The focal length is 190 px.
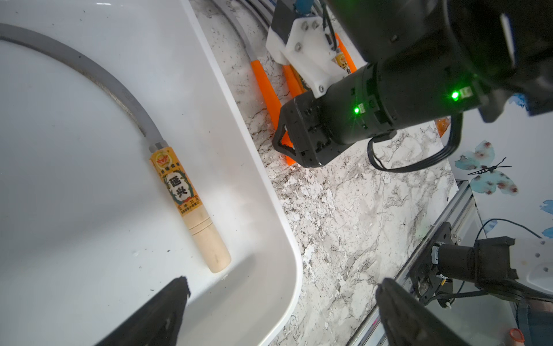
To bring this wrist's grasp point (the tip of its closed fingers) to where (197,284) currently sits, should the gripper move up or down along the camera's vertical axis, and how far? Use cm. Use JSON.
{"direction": "down", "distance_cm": 5.7}

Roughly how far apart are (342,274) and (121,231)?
29.6 centimetres

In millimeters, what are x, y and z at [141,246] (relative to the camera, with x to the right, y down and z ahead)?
(-131, 64, 185)

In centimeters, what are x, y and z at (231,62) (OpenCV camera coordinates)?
(-6.3, -14.3, 26.2)

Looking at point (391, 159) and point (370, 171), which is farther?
point (391, 159)

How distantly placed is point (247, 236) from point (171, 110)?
162 mm

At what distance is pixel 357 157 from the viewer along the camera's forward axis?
36.5 cm

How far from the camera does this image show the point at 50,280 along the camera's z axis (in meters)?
0.155

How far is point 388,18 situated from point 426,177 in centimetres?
48.0

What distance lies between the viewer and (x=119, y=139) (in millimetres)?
188

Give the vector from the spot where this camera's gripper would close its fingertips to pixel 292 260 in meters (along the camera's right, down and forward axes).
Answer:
(0.014, 0.027, 0.094)

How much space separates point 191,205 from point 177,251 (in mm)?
50

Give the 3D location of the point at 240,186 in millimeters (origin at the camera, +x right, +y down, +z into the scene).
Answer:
(-48, 13, 243)

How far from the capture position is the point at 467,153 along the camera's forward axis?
573 mm

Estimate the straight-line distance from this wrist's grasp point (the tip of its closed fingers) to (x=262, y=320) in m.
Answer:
0.115

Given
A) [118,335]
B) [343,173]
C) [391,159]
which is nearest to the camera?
[118,335]

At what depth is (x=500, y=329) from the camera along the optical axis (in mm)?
540

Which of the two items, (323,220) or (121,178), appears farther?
(323,220)

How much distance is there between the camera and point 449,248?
402 mm

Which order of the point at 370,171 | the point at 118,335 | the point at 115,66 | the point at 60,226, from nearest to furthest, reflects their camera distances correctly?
the point at 118,335, the point at 60,226, the point at 115,66, the point at 370,171

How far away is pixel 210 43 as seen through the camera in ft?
0.822

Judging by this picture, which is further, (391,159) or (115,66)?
(391,159)

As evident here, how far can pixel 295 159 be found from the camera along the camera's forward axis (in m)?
0.209

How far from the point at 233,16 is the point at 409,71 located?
25.0 cm

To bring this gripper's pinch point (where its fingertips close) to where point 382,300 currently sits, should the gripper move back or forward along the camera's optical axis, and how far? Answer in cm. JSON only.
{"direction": "back", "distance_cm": 1.8}

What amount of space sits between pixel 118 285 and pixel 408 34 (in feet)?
0.953

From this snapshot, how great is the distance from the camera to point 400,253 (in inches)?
15.29
